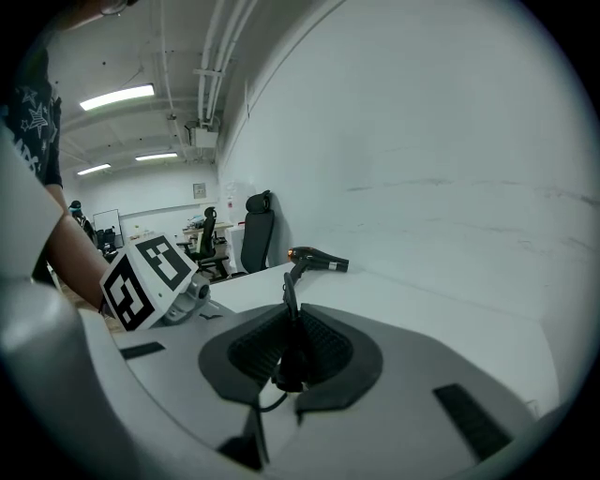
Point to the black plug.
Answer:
(289, 360)

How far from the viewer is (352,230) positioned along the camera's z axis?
0.541 metres

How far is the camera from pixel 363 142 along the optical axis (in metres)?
0.428

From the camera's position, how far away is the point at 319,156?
24.24 inches

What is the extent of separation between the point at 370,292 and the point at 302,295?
20.4 cm

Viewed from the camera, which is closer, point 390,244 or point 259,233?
point 390,244

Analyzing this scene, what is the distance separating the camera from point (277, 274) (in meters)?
0.545

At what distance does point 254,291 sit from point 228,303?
92 mm

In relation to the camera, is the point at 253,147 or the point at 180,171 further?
the point at 180,171

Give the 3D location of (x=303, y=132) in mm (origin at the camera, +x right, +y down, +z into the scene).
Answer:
(26, -569, 671)

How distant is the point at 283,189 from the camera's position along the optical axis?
3.053 feet

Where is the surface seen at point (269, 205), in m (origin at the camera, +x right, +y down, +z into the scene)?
(-0.229, -0.246, 1.093)

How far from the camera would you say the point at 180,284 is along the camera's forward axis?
109 mm

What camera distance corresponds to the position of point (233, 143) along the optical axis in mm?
1996

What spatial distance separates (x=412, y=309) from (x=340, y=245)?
0.371 m

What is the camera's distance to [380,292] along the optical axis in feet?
1.193

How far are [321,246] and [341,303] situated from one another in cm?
38.3

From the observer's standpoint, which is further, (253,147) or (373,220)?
(253,147)
